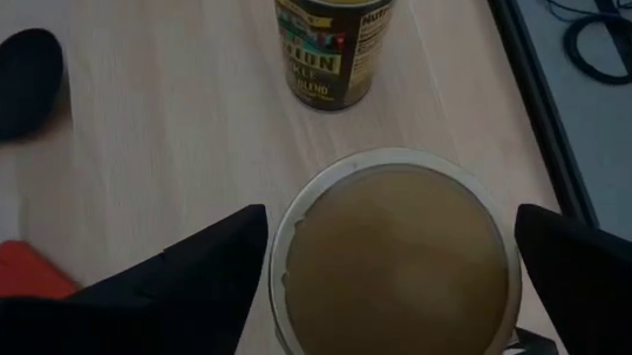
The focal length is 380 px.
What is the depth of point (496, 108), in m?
0.390
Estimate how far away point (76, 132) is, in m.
0.199
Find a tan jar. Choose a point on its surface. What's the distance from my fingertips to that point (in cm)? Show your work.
Where the fingertips would meet: pixel (393, 221), depth ≈ 10.9 cm
Tan jar: pixel (394, 259), depth ≈ 9.6 cm
Forward = object depth - fingertip depth = 9.6 - 10.9 = -1.3 cm
Right of the fingertips ≈ -0.1 cm
Down from the fingertips ≈ 0.7 cm
Total distance = √(forward² + right² + down²) = √((-1.3)² + (-0.1)² + 0.7²) = 1.5 cm
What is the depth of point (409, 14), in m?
0.235
